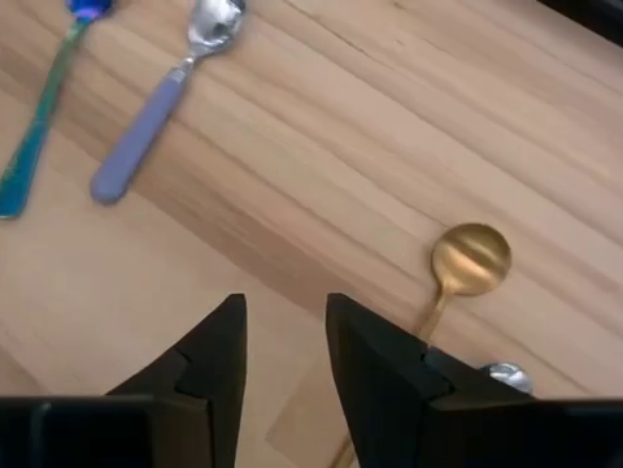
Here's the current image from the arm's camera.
Does the gold spoon near x=466, y=260 lie left or right of the jaws?
Answer:
Should be right.
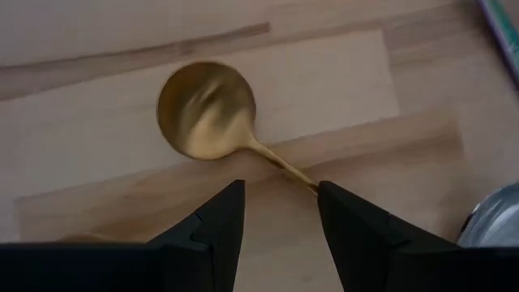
Does the loose gold spoon near x=212, y=114 lie left or right of the jaws?
Answer:
Should be left.
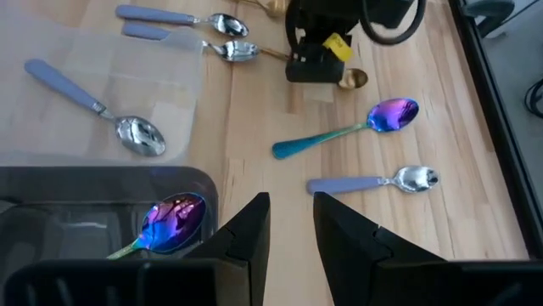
Does the iridescent spoon near x=174, y=223 lie left or right of the jaws?
Answer:
Should be left.
